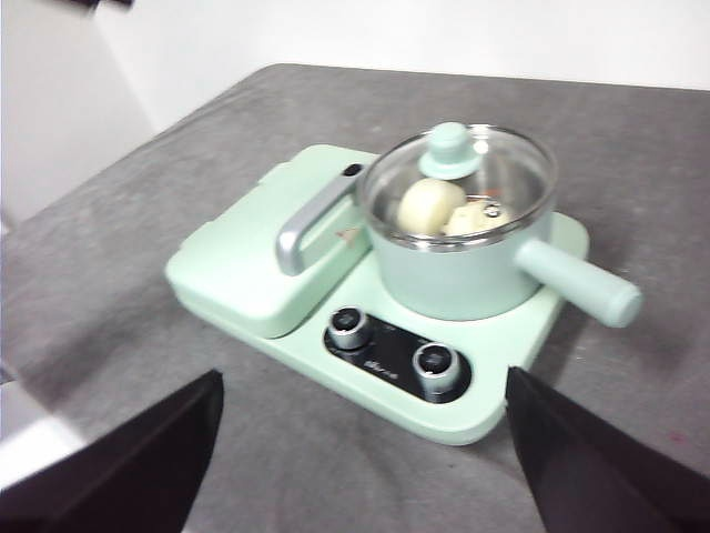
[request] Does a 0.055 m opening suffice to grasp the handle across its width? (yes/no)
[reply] yes
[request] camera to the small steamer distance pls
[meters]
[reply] 0.370
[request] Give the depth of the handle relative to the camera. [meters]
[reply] 0.342
